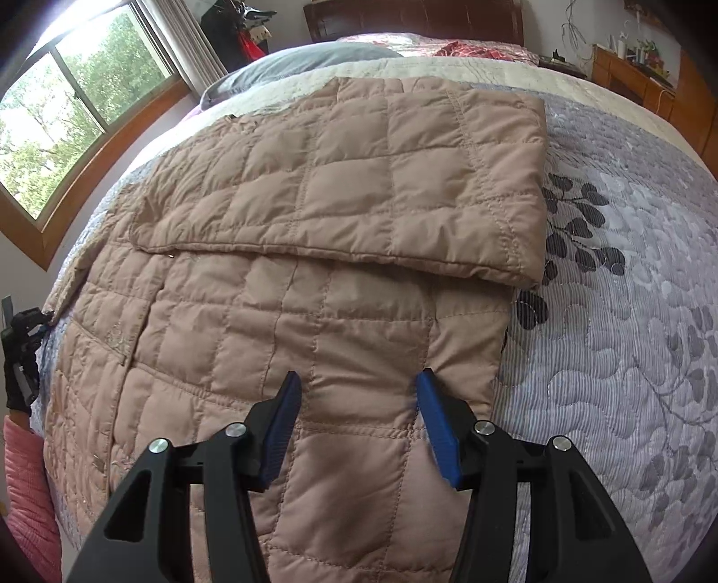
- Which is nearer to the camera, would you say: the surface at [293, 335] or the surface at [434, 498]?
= surface at [434, 498]
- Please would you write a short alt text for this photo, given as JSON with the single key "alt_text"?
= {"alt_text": "A gripper with two blue-tipped fingers over a beige quilted garment, partly folded, on a bed with a grey patterned cover."}
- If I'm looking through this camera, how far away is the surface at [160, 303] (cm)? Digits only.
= 16.8
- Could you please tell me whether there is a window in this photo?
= Yes, there is.
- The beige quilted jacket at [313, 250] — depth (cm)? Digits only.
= 13.5
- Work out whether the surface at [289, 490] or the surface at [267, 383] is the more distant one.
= surface at [267, 383]
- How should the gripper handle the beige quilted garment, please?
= Pinch it gently by an edge and move it slowly so that the folds stay in place and the fabric doesn't snag.
